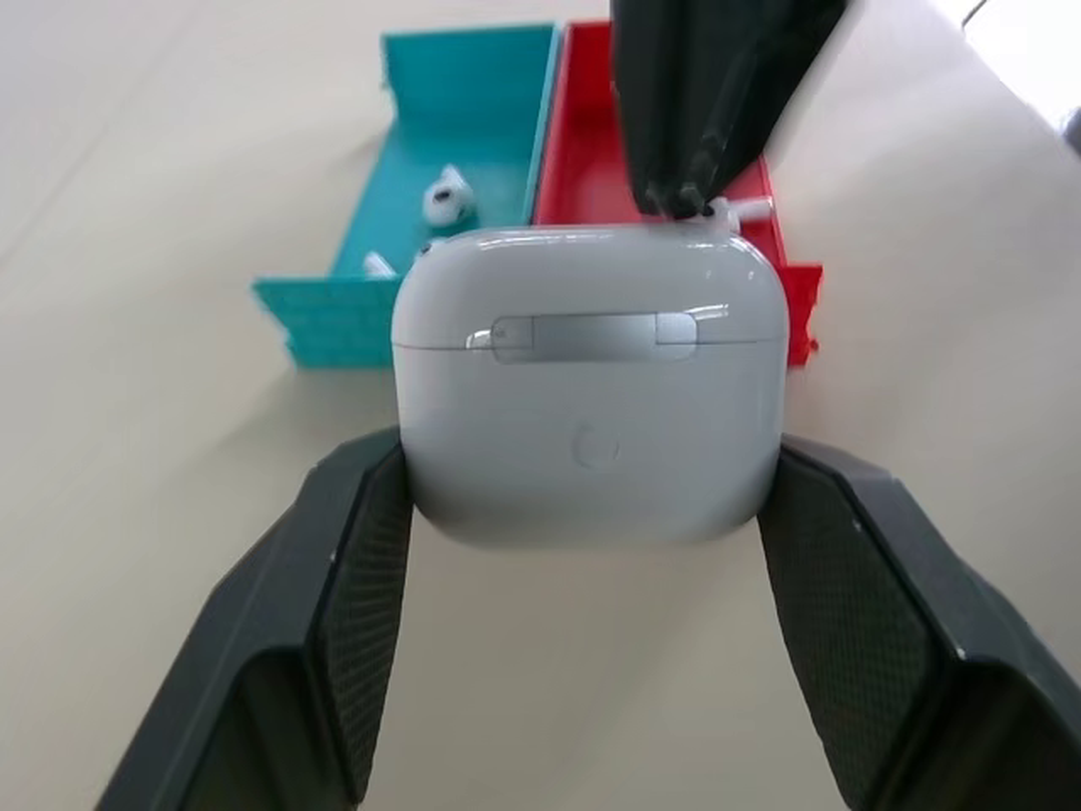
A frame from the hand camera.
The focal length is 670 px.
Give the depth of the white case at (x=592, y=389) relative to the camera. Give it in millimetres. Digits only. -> 85
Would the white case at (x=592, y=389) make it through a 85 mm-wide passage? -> yes
